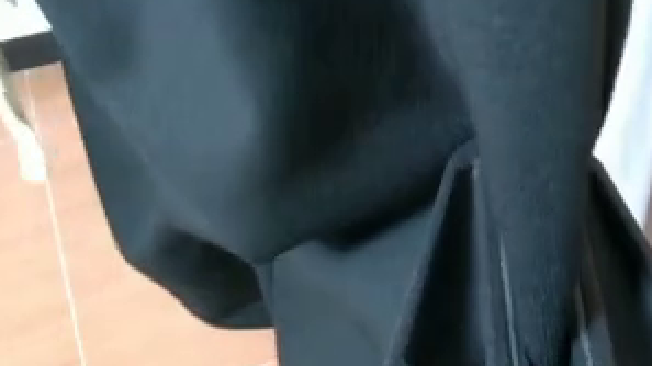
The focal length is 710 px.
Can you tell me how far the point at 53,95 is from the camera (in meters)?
1.838

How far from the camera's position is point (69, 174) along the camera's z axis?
166.1cm

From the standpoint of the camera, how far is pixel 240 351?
132.4 centimetres

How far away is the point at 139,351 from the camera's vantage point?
1343mm
